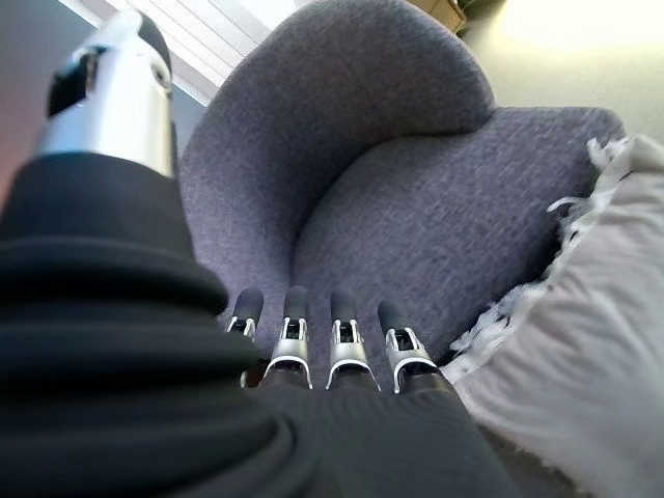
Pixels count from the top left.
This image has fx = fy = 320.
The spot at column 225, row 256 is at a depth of 745 mm.
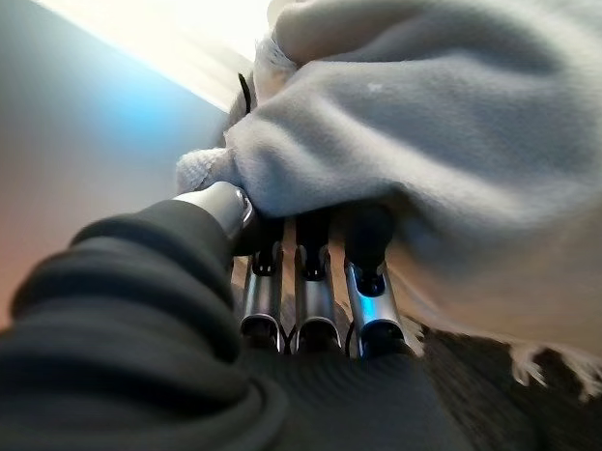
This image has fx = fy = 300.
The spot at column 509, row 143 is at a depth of 83 mm.
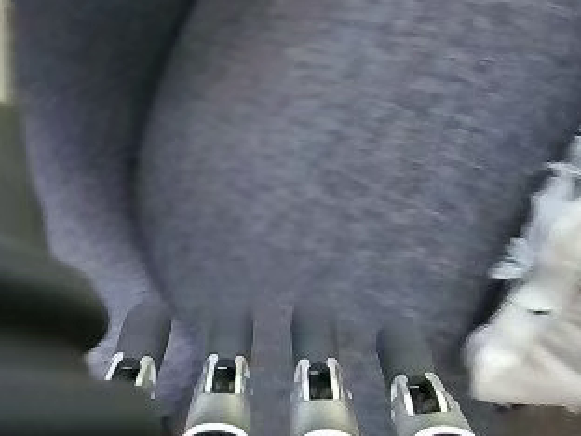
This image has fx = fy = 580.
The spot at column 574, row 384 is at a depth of 332 mm.
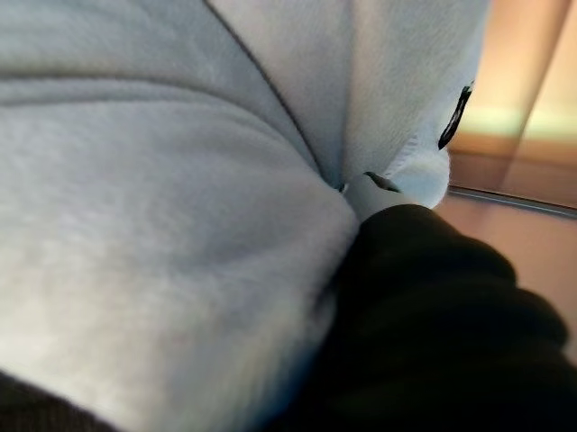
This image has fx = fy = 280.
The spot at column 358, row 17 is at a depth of 78 mm.
